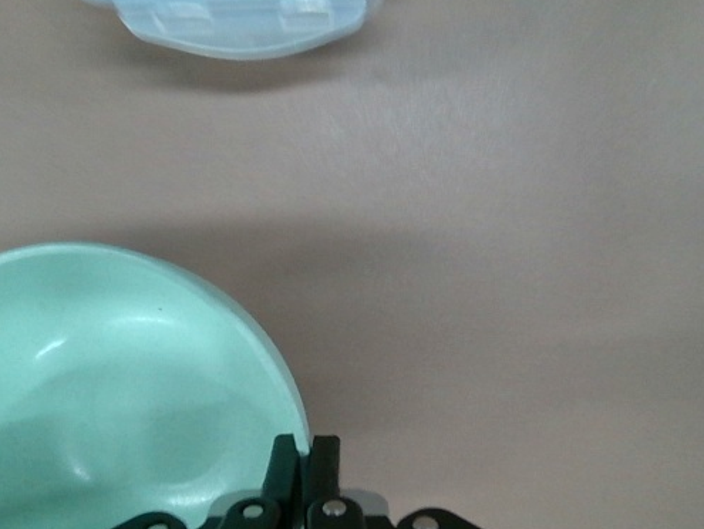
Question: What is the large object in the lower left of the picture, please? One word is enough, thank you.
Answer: Bowl

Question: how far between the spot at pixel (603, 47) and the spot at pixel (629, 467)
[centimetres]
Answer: approx. 20.5 centimeters

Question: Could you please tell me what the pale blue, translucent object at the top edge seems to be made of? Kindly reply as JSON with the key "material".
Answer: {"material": "plastic"}

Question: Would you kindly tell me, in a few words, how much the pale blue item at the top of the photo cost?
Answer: Sorry, the photo can't show that.

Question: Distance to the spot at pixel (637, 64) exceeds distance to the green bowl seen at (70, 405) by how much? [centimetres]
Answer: approx. 3.3 centimeters

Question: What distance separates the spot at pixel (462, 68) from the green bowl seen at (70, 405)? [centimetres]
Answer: approx. 22.0 centimeters

